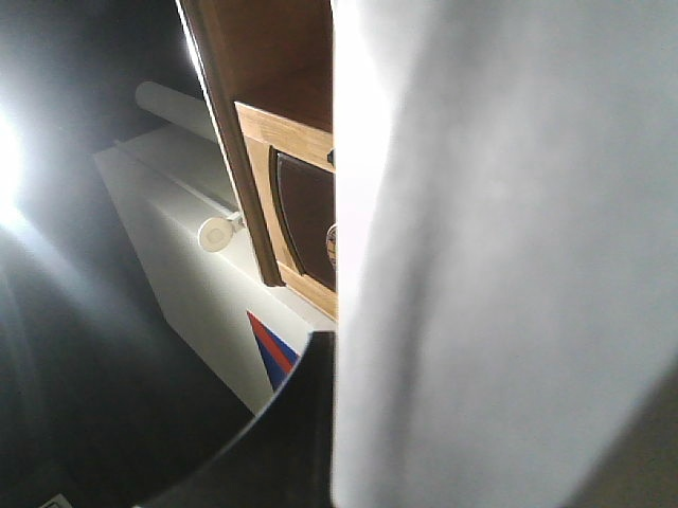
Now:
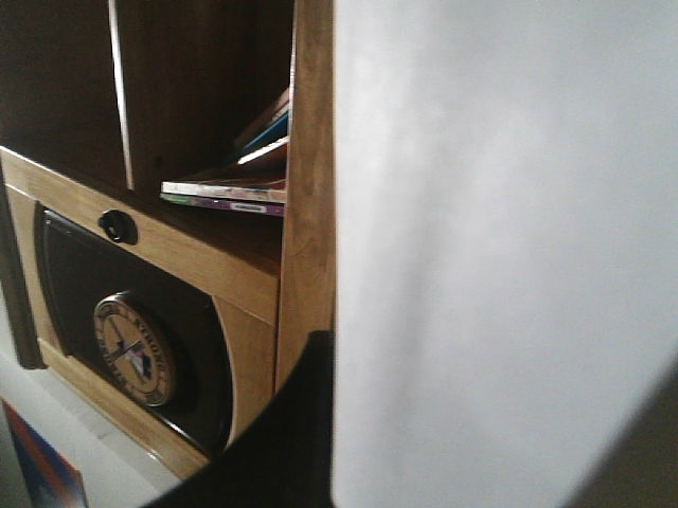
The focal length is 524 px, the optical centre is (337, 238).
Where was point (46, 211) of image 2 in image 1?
[278, 153]
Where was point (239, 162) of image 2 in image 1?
hidden
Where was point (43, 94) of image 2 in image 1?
[263, 51]
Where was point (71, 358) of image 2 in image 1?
[305, 276]
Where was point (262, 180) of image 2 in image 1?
hidden
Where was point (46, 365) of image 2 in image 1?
[284, 283]
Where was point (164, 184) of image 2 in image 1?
hidden
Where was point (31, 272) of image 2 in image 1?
[268, 206]
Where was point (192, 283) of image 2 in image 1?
hidden
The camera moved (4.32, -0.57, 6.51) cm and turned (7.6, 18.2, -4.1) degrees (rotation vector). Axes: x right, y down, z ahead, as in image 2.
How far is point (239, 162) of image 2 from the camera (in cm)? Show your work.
Same point in image 1: hidden, so can't triangulate
Depth ≈ 52.5 cm
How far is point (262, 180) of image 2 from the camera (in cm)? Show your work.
Same point in image 1: hidden, so can't triangulate
Depth ≈ 50.9 cm
